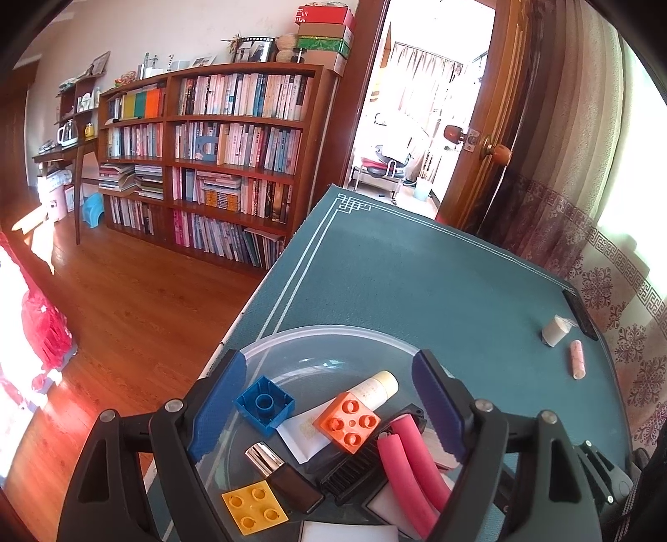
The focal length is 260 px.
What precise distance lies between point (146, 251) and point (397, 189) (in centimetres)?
275.8

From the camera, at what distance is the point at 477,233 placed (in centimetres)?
95.8

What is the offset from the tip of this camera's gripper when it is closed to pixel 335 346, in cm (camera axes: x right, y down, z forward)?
(0.6, 1.7, 8.0)

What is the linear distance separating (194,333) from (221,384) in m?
1.075

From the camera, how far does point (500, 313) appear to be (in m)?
0.334

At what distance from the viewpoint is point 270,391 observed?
0.169 meters

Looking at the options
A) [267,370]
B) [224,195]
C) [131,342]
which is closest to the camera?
[267,370]

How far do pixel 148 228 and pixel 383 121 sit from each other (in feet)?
12.164

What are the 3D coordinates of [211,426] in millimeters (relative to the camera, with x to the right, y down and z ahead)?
(-40, 48, 71)

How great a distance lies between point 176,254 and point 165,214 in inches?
10.20

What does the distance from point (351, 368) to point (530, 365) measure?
268 mm

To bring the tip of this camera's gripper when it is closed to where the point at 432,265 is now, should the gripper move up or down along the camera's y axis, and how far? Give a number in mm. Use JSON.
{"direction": "up", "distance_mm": 67}

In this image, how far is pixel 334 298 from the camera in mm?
289

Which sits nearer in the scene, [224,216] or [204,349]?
[204,349]

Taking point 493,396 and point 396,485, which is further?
point 493,396

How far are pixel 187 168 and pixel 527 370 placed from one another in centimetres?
152.3

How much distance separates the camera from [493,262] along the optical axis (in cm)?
46.1

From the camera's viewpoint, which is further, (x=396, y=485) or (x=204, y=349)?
(x=204, y=349)

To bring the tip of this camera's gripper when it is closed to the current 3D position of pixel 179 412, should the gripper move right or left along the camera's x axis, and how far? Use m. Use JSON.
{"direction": "left", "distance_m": 0.048}

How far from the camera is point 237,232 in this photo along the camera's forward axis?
1.276 meters

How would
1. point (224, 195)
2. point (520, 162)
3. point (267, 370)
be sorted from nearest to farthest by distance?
point (267, 370) < point (520, 162) < point (224, 195)

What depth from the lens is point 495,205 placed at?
33.74 inches

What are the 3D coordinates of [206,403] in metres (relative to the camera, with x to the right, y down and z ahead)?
(-0.041, 0.040, 0.072)

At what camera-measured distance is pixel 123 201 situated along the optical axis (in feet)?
4.236

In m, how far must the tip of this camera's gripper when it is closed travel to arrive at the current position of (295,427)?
0.078

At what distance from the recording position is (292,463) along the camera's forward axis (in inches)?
5.78

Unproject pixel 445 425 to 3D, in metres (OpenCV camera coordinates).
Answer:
(0.041, 0.049, 0.073)
